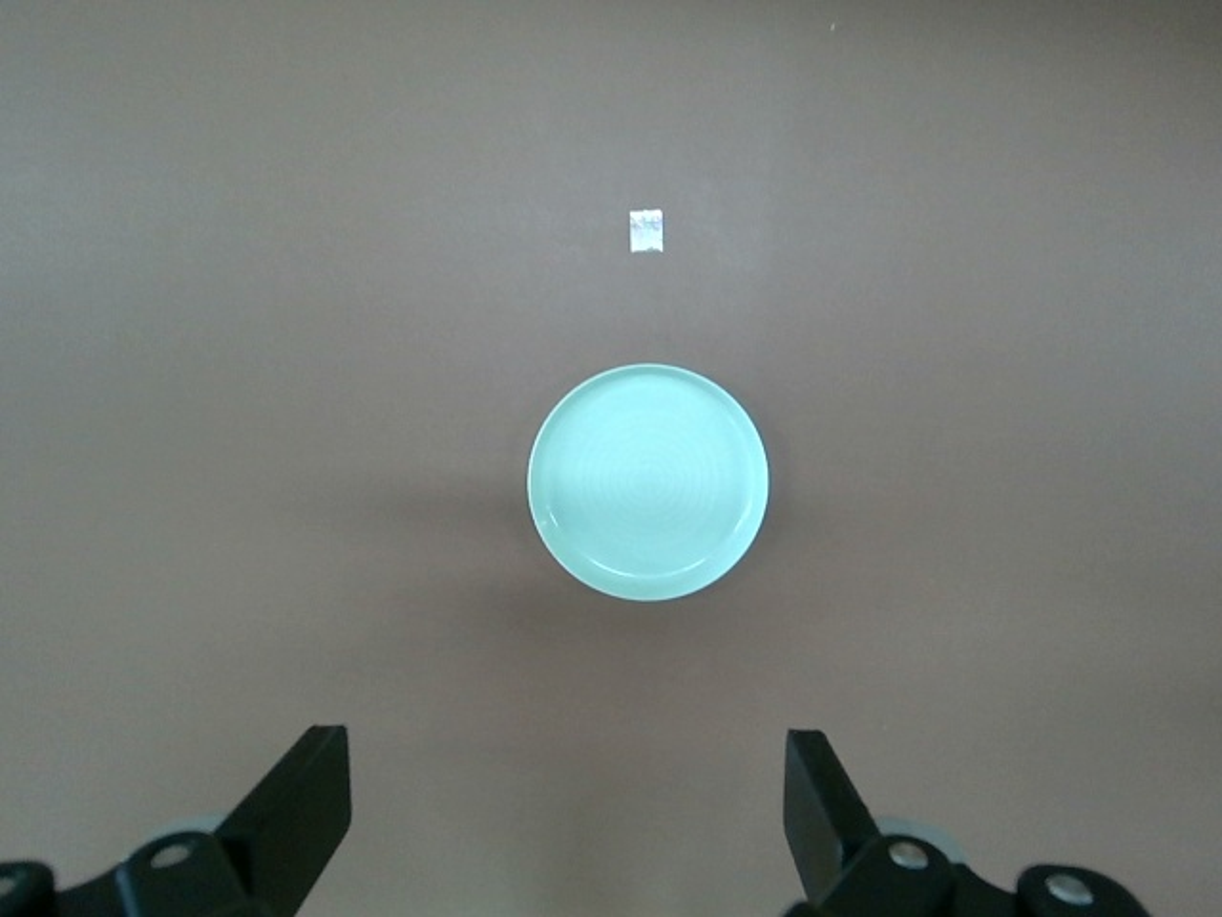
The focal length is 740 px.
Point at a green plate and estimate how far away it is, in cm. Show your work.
Pixel: (646, 478)
Edge pixels: (527, 482), (768, 482)
Span in pixels = 768 - 527 = 241 px
Real span ≈ 18.6 cm
Distance from the camera = focal length · real span / span in pixels = 740 · 18.6 / 241 = 57.1 cm
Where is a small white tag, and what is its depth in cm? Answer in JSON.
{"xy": [642, 220], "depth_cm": 55.0}
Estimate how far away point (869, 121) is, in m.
0.538
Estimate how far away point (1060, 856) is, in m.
0.637
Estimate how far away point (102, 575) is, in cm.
59.8
